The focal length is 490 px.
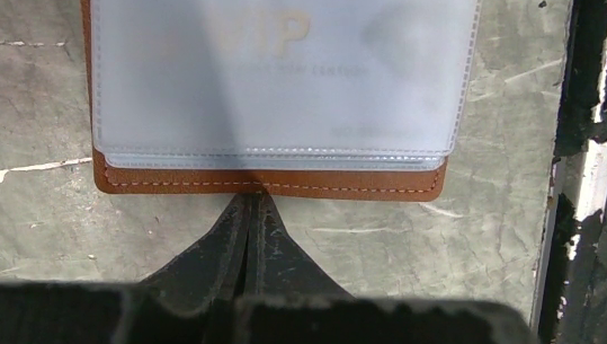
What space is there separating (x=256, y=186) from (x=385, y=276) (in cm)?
6.3

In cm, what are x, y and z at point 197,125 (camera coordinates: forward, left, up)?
(12.4, 2.8, 1.2)

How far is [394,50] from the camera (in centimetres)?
12.3

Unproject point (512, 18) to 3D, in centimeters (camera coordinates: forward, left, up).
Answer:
(13.7, -5.8, 4.3)

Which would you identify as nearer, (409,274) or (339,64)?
(339,64)

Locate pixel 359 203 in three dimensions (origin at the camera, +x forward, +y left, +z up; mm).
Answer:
(158, -18, -10)

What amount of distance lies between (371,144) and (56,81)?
0.286 feet

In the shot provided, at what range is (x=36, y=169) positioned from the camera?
5.41 inches

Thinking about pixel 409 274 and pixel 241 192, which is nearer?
pixel 241 192

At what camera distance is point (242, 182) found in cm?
13.7

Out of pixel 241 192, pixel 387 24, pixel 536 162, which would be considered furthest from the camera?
pixel 536 162

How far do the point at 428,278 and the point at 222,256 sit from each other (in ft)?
0.343

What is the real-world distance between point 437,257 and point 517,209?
31 millimetres

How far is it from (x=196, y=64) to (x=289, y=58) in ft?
0.076

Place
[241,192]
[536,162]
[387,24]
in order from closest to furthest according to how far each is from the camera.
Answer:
[387,24] < [241,192] < [536,162]

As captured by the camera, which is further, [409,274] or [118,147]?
[409,274]

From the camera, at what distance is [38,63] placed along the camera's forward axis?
124 mm

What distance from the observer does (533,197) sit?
0.167 m

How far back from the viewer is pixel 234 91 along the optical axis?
12.2 centimetres

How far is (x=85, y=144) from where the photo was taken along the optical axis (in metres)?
0.136

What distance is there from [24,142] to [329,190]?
8.9 centimetres

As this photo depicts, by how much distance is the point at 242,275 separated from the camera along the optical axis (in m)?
0.086

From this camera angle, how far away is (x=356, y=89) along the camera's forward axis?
0.126 meters
